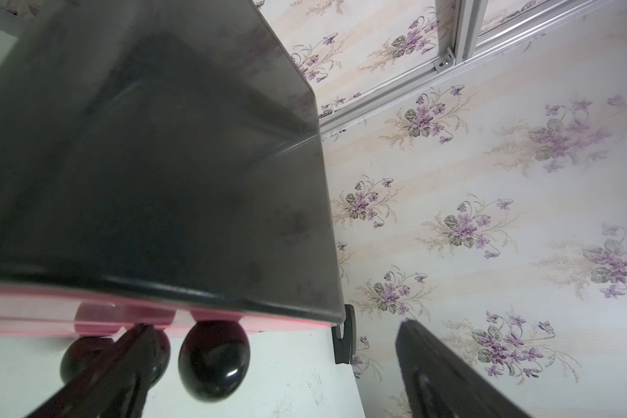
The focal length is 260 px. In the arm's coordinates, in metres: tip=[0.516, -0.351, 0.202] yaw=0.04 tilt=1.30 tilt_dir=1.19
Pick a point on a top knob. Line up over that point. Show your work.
Top knob: pixel (214, 359)
Where the gripper would land: (229, 339)
Offset right in the image ≈ -0.004 m
Offset up in the image ≈ -0.007 m
Image right, in the arm's axes = (cos(yaw), sin(yaw)) = (cos(0.04), sin(0.04)) = (0.999, 0.040)
Image up, in the arm's axes = (-sin(yaw), cos(yaw)) = (-0.040, 0.999)
Move = offset right · image right + offset up · image up = -0.004 · (0.999, 0.040) + (-0.007) · (-0.040, 0.999) = (-0.004, -0.007) m
Target = tip + move = (0.516, -0.351) + (-0.004, -0.007) = (0.512, -0.358) m
Distance to move = √((-0.004)² + (-0.007)²) = 0.008 m
Lined up already (within 0.02 m)? 0.008 < 0.02, so yes
